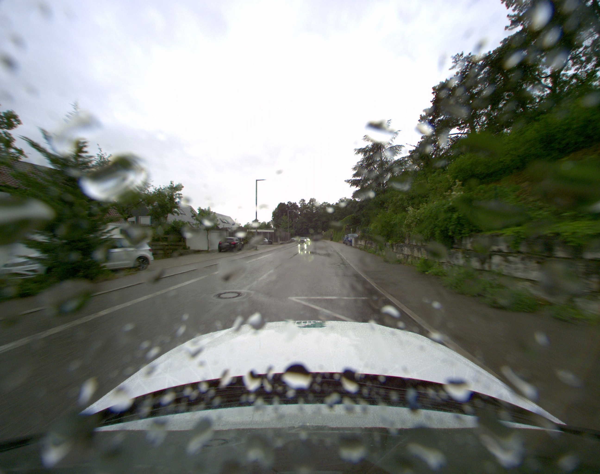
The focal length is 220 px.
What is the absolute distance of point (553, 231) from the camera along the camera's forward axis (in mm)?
4222

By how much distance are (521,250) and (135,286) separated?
33.9 feet

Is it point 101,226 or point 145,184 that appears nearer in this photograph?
point 101,226

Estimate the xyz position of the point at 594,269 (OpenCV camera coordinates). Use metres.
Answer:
(4.62, 0.53, 3.57)

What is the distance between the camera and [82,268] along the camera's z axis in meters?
6.89

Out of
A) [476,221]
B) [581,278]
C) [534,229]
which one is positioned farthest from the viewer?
[476,221]

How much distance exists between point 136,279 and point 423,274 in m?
10.4

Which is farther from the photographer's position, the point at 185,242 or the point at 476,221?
the point at 185,242

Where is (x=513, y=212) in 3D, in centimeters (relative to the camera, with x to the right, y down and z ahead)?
(542, -60, 582)

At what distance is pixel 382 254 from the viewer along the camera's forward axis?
541 inches

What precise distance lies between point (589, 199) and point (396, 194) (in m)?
16.9

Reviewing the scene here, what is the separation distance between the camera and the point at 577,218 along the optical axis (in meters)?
4.36

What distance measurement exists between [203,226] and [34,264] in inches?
575

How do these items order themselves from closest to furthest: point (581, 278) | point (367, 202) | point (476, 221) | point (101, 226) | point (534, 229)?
point (581, 278)
point (534, 229)
point (476, 221)
point (101, 226)
point (367, 202)

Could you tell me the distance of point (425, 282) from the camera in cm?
681

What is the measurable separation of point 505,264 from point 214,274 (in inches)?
371

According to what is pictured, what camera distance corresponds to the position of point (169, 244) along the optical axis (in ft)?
71.7

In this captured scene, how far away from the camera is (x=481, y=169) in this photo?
36.7 feet

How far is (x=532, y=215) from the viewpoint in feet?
16.4

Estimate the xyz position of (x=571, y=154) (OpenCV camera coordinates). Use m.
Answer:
(9.30, -2.81, 7.81)

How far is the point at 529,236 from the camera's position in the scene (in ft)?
15.5

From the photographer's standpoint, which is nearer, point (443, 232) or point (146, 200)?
point (443, 232)

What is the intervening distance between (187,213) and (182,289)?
16613 millimetres
